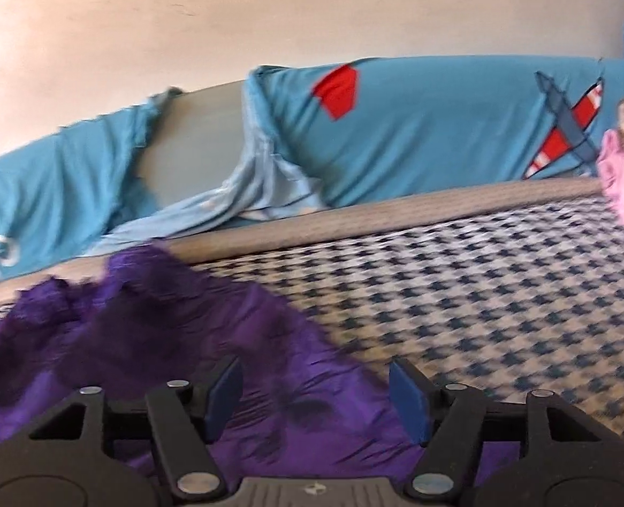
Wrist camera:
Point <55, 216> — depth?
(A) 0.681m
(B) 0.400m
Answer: (B)
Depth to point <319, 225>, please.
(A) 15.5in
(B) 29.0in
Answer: (A)
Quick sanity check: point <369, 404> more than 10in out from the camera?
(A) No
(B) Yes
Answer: (A)
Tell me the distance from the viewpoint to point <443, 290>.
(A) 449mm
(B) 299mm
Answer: (B)
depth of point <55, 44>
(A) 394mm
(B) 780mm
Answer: (A)
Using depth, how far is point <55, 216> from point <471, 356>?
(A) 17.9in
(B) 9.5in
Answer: (A)
